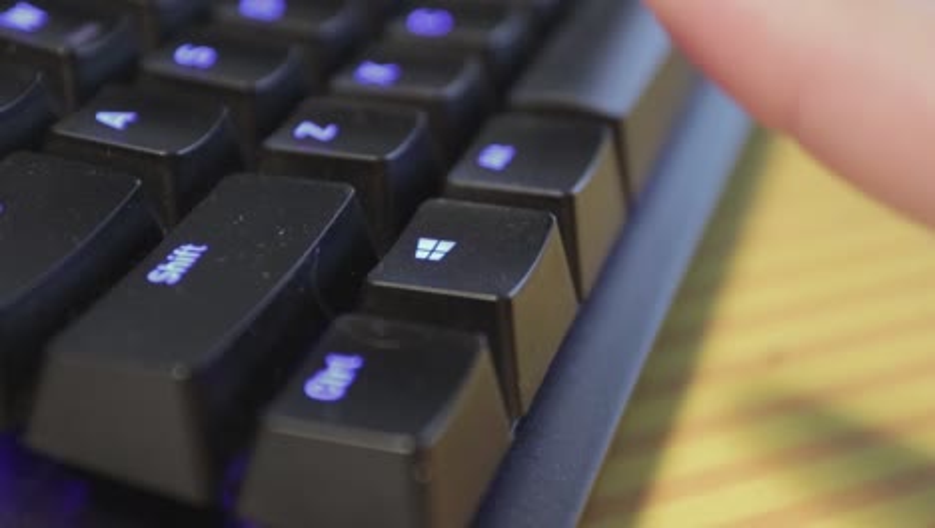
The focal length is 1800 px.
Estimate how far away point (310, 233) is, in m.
0.171
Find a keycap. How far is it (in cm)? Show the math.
Location: (198, 335)
Opposite edges: (74, 463), (346, 187)
Size in the image = sqrt((346 - 74)**2 + (463 - 187)**2) = 388 px
Real size ~ 3.4 cm
Distance from the camera = focal length * real size / size in the image = 1800 * 3.4 / 388 = 15.8 cm
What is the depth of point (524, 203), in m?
0.185
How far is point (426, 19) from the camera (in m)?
0.220
